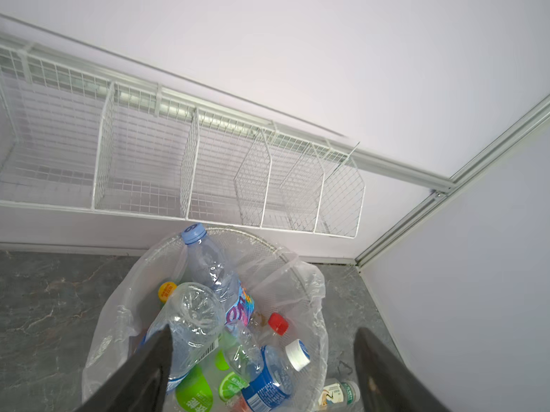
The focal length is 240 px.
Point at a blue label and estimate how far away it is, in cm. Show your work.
Pixel: (263, 396)
Edges: (243, 397), (280, 369)
Span in pixels = sqrt((280 - 243)^2 + (397 - 369)^2) = 46 px
Real span: about 5.6 cm
Distance from the camera = focal length * real span / span in pixels = 240 * 5.6 / 46 = 29.2 cm
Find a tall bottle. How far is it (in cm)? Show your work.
Pixel: (214, 272)
Edges: (184, 230), (247, 324)
Span in pixels = sqrt((247 - 184)^2 + (324 - 230)^2) = 113 px
Real span: about 15.8 cm
Distance from the camera = focal length * real span / span in pixels = 240 * 15.8 / 113 = 33.6 cm
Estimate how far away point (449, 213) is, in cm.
72.1
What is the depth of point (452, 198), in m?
0.717
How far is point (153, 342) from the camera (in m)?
0.082
